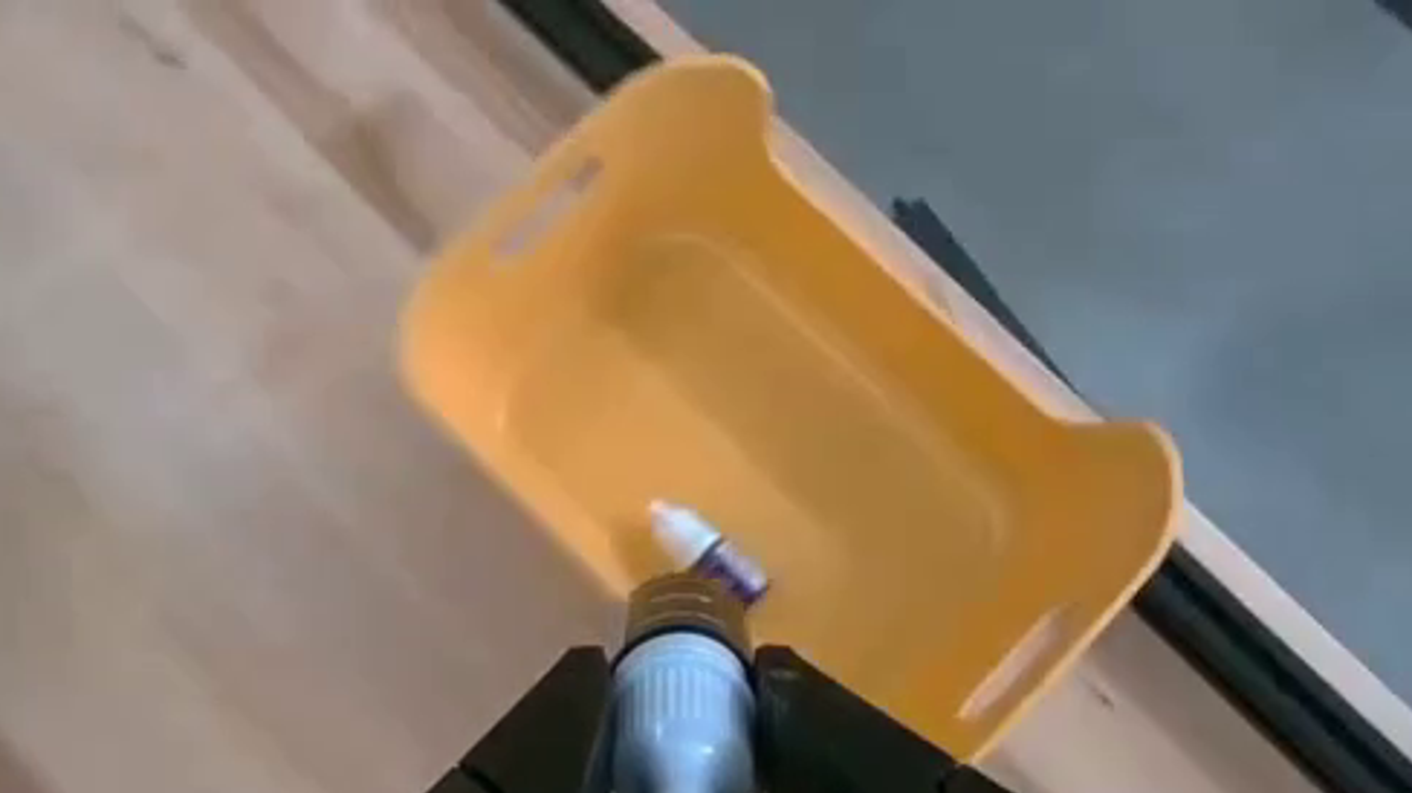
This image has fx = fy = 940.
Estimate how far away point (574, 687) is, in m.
0.093
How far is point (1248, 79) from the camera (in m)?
1.314
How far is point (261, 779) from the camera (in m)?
0.323
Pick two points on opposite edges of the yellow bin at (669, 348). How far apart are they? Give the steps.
True span ~ 20.2 cm
Edges: (522, 188), (1060, 668)
Span in the image = sqrt((1060 - 522)**2 + (668 - 188)**2) = 721 px
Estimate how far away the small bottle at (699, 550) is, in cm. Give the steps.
True span ~ 4.9 cm
Edges: (650, 508), (757, 600)
Span in the image = sqrt((757 - 650)**2 + (600 - 508)**2) = 141 px
Distance from the camera = focal length * true span / span in the image = 940 * 4.9 / 141 = 32.7 cm
